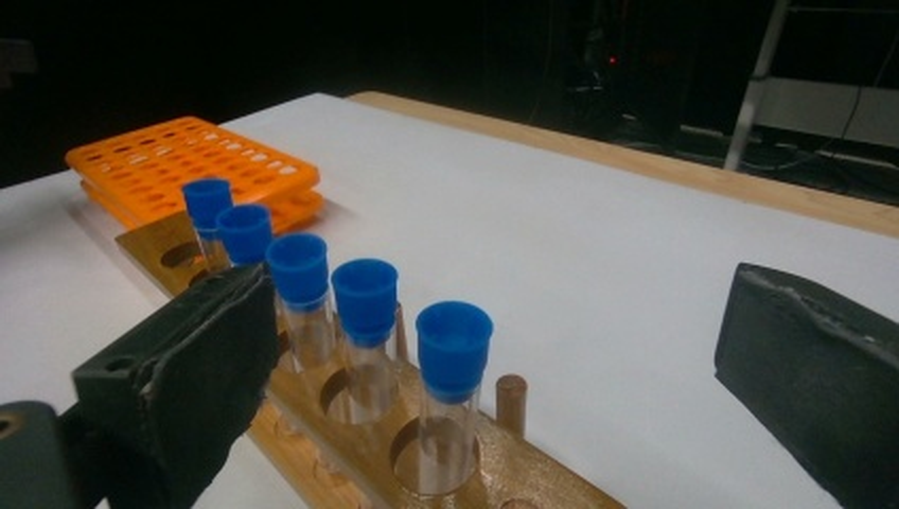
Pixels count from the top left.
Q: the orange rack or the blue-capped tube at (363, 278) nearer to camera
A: the blue-capped tube
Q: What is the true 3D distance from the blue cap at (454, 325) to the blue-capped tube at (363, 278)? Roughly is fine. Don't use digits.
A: three centimetres
